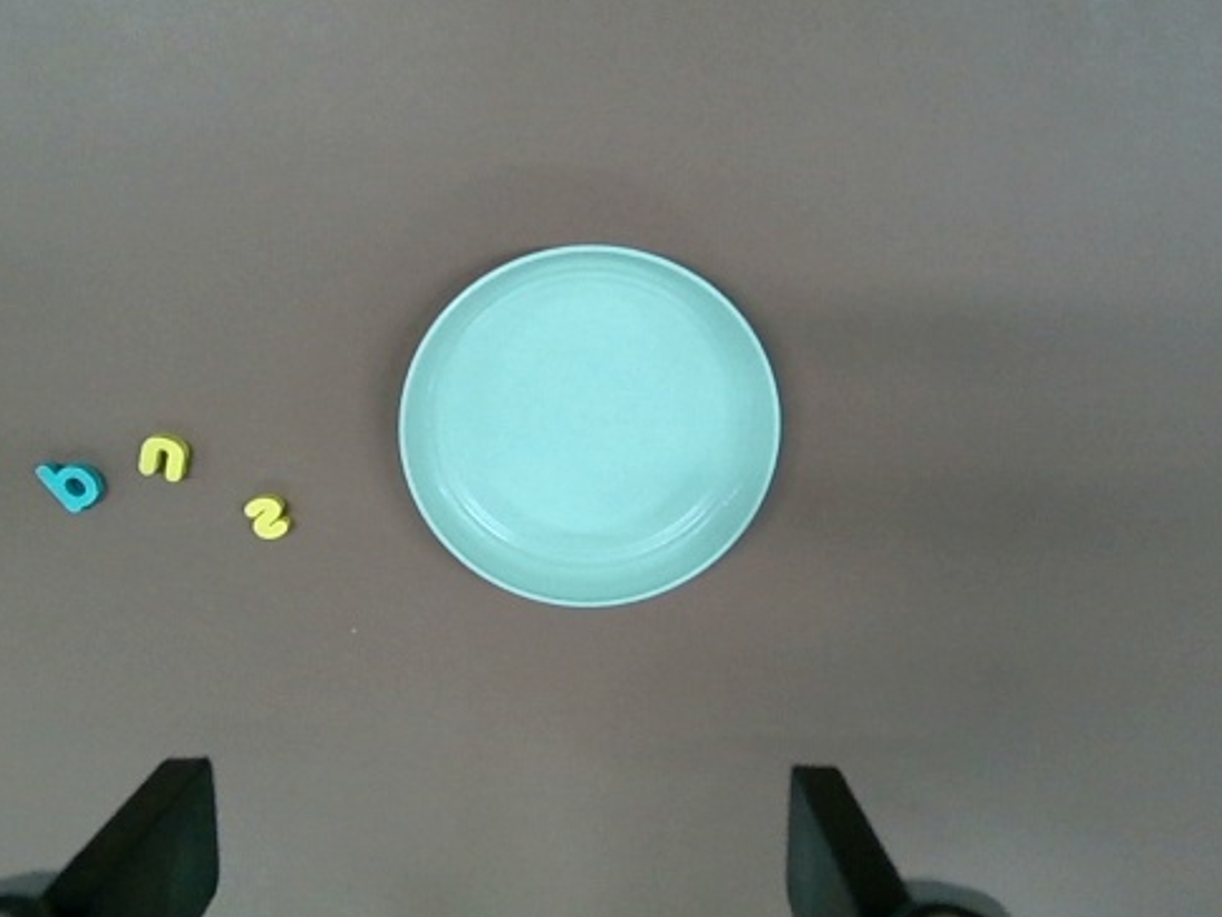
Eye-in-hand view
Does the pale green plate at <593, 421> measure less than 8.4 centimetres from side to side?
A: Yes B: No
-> B: No
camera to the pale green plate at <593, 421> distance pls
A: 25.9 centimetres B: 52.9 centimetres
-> B: 52.9 centimetres
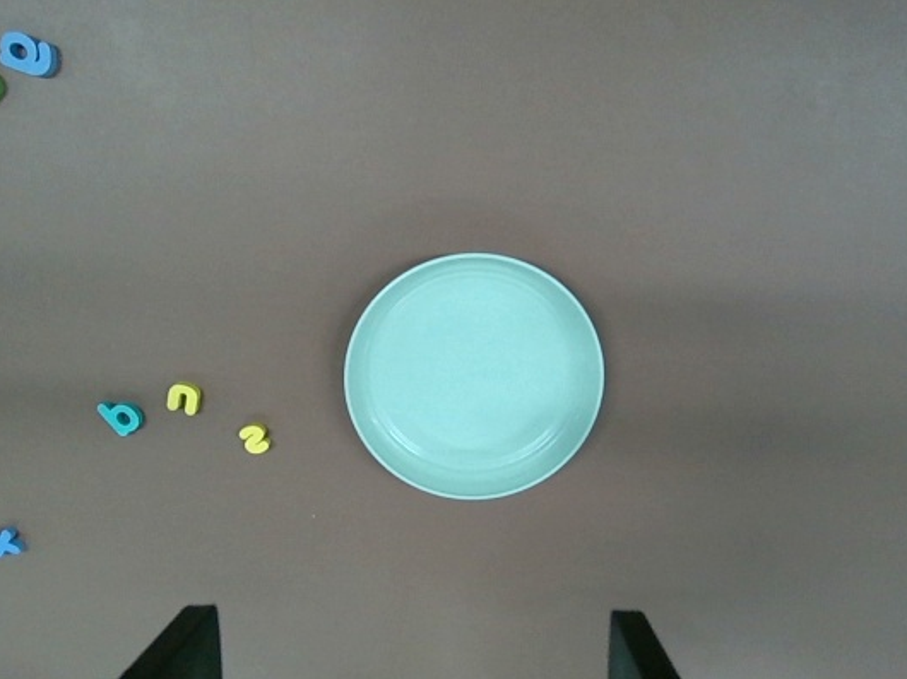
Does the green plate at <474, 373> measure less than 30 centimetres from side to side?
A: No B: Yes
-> B: Yes
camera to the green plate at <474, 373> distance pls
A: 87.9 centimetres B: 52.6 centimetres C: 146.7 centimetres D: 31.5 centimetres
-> B: 52.6 centimetres
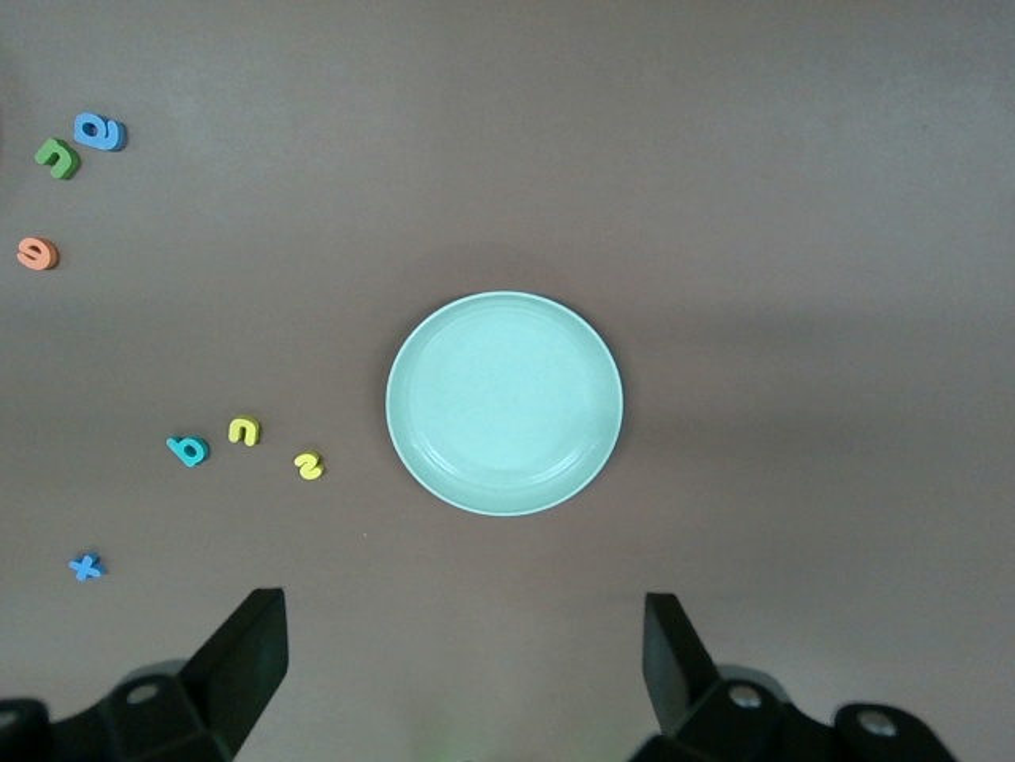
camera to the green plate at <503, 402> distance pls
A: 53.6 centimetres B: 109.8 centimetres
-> A: 53.6 centimetres
